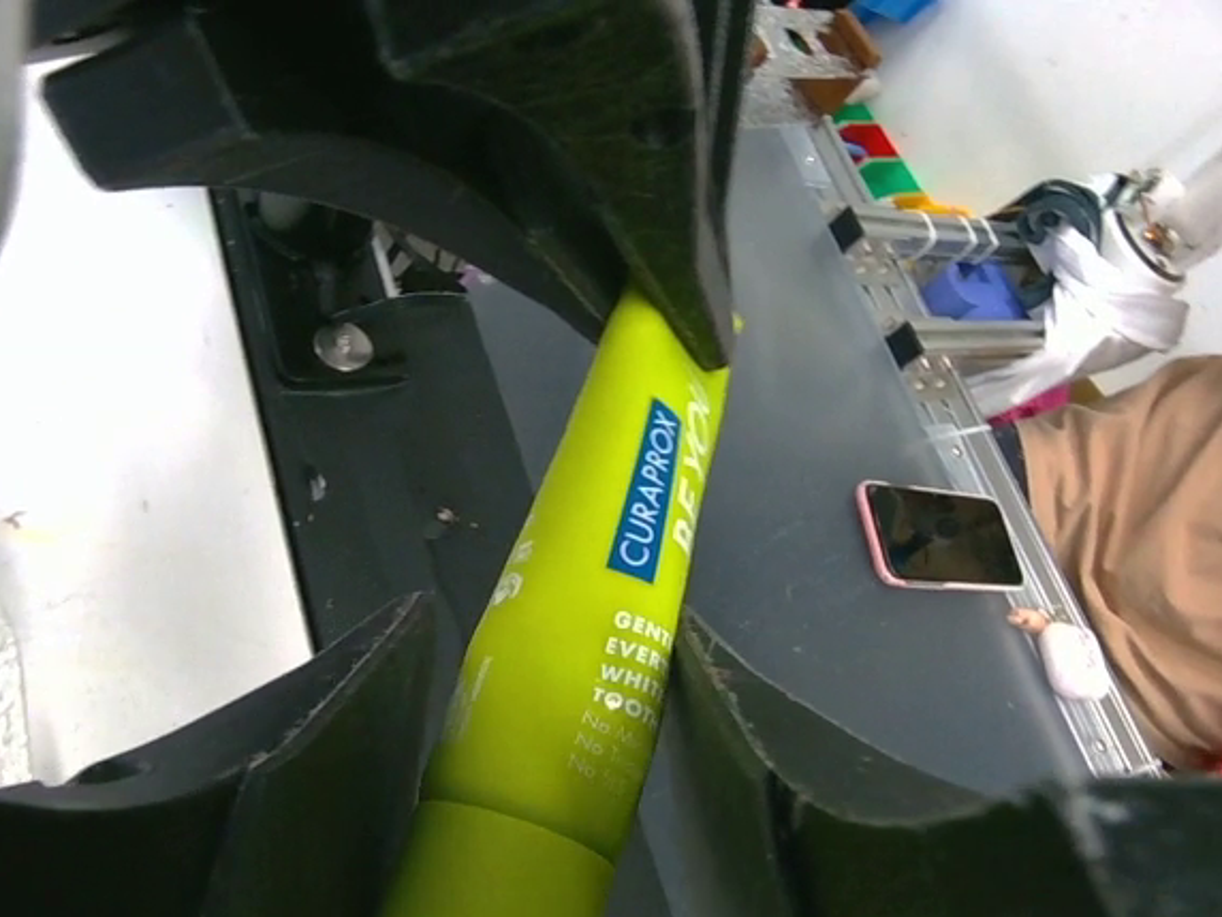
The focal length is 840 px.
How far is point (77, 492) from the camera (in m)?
0.362
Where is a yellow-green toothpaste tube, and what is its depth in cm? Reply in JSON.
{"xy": [492, 913], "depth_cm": 9.7}
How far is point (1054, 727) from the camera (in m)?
0.600
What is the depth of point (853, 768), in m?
0.076
